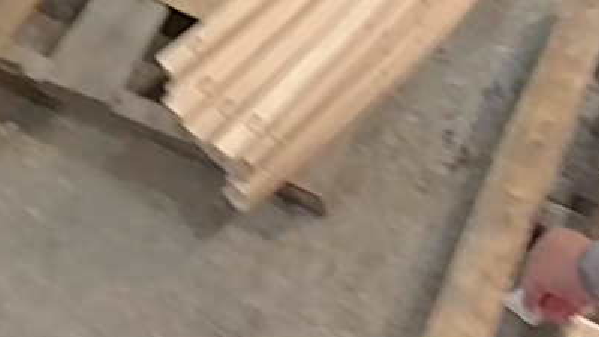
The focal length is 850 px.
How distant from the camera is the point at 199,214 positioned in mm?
1545

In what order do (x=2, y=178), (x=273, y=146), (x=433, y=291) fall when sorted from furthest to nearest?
(x=2, y=178) > (x=433, y=291) > (x=273, y=146)

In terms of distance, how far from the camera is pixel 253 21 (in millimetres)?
1362

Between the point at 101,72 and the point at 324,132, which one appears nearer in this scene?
the point at 324,132

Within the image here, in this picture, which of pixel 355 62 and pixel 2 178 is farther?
pixel 2 178

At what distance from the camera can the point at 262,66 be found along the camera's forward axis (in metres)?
1.314

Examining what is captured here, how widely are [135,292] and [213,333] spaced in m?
0.155

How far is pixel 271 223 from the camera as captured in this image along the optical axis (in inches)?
60.39

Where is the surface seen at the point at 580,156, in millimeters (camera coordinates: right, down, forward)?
(520, -22, 1560)

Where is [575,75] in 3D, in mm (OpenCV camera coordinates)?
(495, -166, 1502)

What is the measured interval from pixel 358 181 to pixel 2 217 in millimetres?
652

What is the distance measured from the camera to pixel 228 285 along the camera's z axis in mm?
1488

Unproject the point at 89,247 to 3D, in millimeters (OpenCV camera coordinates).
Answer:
(-370, 139, 1536)

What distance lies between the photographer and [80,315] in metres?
1.482

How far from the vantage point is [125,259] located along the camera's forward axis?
152.1 cm

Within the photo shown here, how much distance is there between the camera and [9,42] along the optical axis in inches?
62.88

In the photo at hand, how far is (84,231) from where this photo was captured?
1551 mm

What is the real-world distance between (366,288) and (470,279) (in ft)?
0.709

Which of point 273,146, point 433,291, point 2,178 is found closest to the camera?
point 273,146

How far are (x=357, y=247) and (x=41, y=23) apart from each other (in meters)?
0.807

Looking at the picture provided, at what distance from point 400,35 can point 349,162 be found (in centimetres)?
25.8

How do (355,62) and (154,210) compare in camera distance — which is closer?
(355,62)

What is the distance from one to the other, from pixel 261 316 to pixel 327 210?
22.0 centimetres
